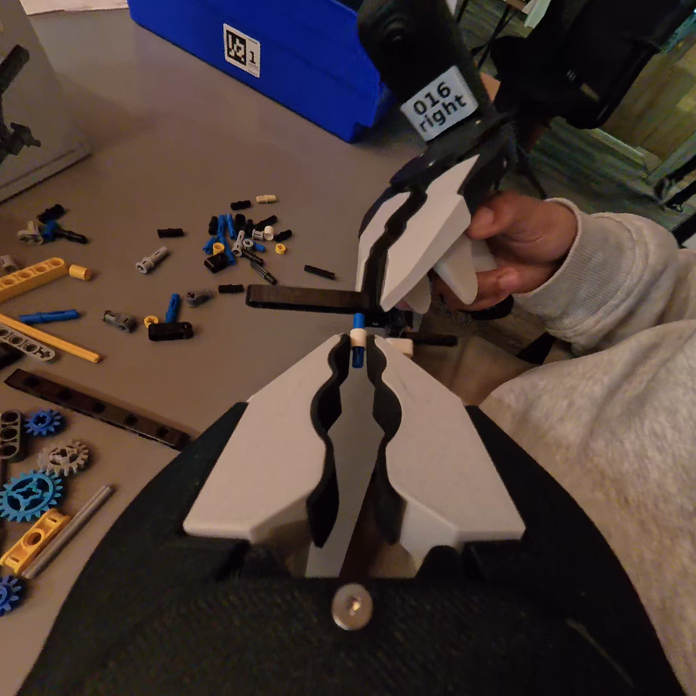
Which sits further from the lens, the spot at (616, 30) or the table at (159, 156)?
the spot at (616, 30)
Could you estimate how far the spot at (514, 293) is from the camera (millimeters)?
approximately 273 mm
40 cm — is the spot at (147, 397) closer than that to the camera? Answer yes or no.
yes
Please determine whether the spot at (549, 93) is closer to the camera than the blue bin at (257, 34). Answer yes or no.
no
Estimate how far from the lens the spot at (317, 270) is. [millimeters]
approximately 273 mm
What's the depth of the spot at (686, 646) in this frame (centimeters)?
approximately 11.9 cm
